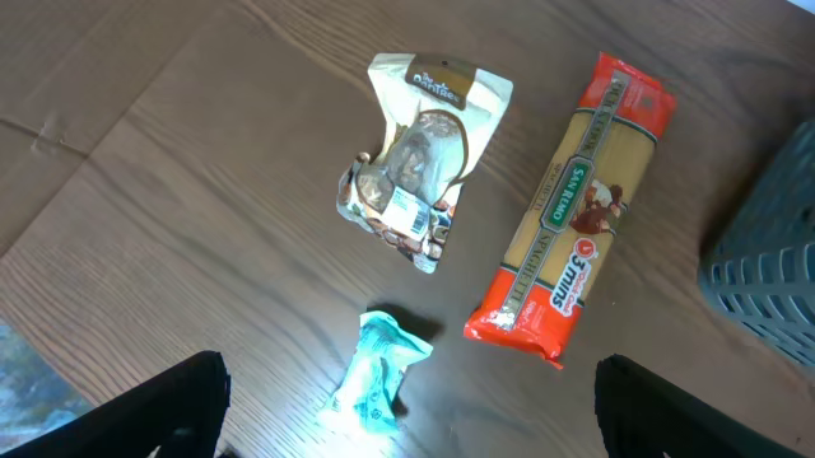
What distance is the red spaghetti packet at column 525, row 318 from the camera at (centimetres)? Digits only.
38.5

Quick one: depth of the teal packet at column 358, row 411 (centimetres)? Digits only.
37.5

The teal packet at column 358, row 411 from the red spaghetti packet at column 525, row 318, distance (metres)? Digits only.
0.175

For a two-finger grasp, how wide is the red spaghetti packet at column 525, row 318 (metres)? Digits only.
0.084

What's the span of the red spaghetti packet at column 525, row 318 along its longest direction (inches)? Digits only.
11.9

